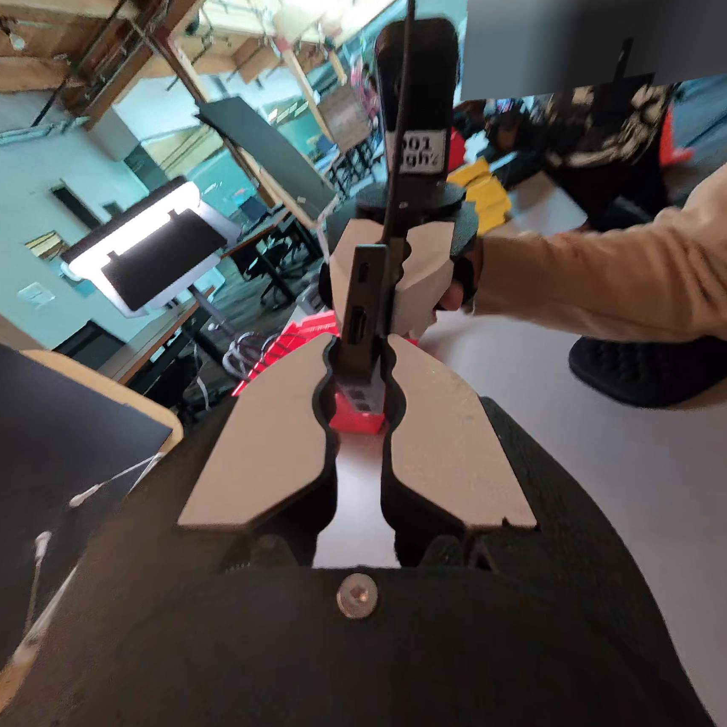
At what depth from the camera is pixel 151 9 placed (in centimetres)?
397.8

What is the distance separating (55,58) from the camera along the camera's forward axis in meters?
4.217

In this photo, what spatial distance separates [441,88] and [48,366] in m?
0.543

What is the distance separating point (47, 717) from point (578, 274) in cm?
36.5

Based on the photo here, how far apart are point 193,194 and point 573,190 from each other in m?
0.860

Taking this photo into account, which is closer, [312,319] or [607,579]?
[607,579]

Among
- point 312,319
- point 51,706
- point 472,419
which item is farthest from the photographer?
point 312,319

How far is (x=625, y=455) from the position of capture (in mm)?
320

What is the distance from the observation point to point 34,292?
3.947 m

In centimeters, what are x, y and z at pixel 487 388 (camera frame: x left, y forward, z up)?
(-16.7, 46.2, -3.4)

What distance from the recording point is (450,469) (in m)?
0.074

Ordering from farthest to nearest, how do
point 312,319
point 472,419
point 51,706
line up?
point 312,319, point 472,419, point 51,706

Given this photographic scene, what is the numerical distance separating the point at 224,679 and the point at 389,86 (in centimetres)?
25.6

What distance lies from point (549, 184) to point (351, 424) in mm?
726

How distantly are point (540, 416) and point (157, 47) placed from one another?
6209mm

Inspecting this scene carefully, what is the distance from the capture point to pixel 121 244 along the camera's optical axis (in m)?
0.479

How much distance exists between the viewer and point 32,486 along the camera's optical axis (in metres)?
0.370

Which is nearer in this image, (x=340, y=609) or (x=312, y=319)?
(x=340, y=609)

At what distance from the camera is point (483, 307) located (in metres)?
0.319

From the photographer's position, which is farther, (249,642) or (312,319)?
(312,319)

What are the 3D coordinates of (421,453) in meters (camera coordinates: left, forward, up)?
(-0.013, 0.078, -0.021)

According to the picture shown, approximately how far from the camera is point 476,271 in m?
0.293

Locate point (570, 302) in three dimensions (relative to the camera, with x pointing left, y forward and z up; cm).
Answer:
(-18.7, 31.0, 5.4)
